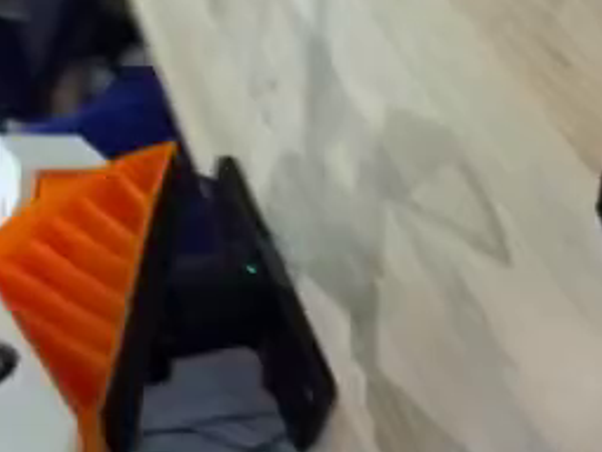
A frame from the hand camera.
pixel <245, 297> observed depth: 54 cm.
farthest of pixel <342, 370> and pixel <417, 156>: Pixel <342, 370>.
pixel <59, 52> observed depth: 109 cm.
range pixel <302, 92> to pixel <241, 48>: 10 cm.
